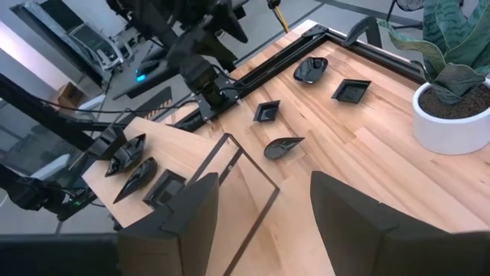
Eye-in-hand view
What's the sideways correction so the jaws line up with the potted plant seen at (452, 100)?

Right: 26.9 centimetres.

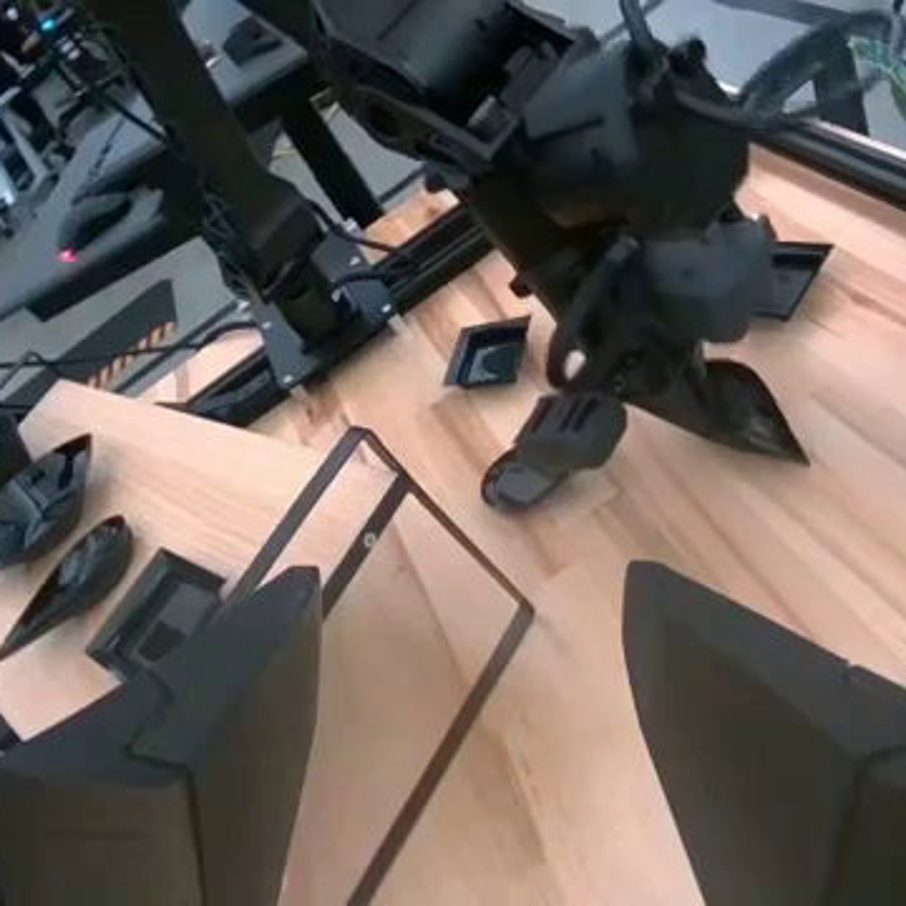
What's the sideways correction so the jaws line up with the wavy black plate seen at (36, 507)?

Left: 23.2 centimetres.

